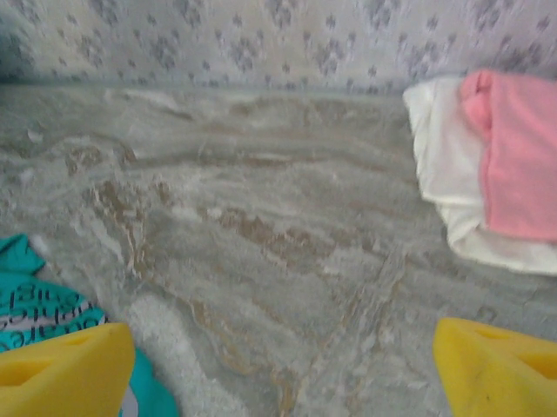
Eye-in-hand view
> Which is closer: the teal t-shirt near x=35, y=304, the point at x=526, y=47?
The teal t-shirt near x=35, y=304.
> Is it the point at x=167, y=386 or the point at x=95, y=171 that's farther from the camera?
The point at x=95, y=171.
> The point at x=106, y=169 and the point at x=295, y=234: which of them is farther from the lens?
The point at x=106, y=169.
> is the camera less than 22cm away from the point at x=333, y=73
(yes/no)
No.
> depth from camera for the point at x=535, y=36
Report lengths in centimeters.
38.2cm.
